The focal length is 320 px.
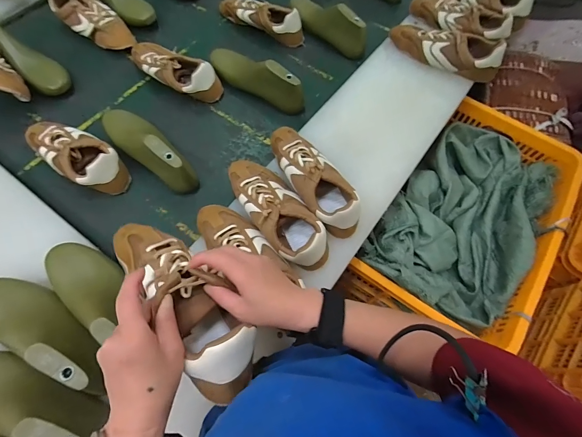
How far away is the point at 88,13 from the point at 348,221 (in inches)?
33.60

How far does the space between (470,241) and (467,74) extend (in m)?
0.402

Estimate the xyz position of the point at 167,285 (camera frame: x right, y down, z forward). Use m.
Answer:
(-0.129, 0.071, 0.331)

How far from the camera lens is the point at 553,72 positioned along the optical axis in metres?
1.031

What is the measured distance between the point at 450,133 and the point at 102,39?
936mm

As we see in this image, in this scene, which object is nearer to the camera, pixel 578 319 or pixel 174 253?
pixel 174 253

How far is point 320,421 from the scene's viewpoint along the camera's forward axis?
0.195 metres

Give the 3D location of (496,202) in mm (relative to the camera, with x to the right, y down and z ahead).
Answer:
(525, -40, 806)

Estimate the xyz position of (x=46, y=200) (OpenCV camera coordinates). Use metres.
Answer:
(-0.486, -0.035, 0.627)

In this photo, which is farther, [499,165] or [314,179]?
[499,165]

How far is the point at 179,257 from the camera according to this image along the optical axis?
1.255 feet

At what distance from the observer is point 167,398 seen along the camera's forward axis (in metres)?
0.279

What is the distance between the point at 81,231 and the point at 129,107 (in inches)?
12.45

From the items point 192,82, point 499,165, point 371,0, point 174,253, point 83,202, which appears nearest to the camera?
point 174,253

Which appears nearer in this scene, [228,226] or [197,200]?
[228,226]

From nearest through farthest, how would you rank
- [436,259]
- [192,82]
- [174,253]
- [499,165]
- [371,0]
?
[174,253] → [192,82] → [436,259] → [499,165] → [371,0]

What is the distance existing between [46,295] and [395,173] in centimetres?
64.2

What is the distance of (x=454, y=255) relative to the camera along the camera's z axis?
79.9 cm

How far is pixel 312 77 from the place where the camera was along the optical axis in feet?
2.676

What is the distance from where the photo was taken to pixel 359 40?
78.7 cm

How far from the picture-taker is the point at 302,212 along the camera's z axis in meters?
0.533

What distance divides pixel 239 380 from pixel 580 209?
4.738 ft

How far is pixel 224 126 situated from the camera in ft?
2.409
